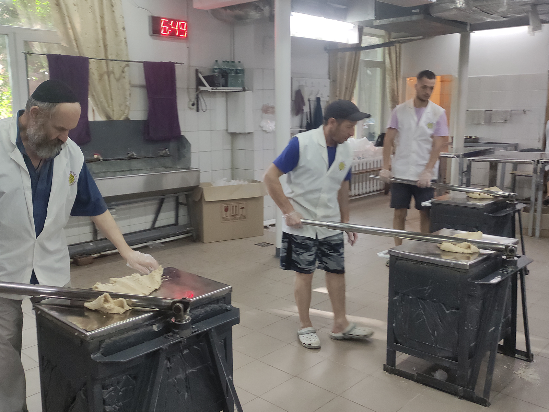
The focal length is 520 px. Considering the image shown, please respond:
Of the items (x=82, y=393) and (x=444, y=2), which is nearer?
(x=82, y=393)

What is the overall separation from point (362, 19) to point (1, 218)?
483 cm

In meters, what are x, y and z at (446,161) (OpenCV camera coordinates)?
(2.84, -0.73, 8.59)

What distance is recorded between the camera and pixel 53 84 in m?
1.77

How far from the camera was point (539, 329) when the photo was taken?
334cm

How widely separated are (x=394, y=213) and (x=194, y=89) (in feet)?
8.71

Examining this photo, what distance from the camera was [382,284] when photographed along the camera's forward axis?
422 centimetres

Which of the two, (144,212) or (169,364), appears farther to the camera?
(144,212)

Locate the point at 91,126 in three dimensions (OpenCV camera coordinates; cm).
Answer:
(-177, -77, 494)

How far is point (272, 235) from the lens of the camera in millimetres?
5888

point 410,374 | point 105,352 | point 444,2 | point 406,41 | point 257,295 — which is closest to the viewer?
point 105,352

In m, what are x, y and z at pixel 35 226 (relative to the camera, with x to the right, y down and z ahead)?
(-0.90, 0.08, 1.91)

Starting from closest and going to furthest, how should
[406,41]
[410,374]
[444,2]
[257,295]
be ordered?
[410,374] < [257,295] < [444,2] < [406,41]

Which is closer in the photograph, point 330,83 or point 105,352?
point 105,352

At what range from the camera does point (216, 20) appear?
19.1ft

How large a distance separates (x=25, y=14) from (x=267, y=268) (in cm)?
315

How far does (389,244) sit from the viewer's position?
553 cm

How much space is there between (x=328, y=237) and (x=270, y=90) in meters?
3.53

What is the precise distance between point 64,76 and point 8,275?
3.14m

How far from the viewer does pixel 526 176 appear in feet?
25.4

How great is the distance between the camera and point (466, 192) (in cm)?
387

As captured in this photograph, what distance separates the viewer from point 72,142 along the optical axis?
2083 mm

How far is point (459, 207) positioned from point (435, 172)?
33.2 inches
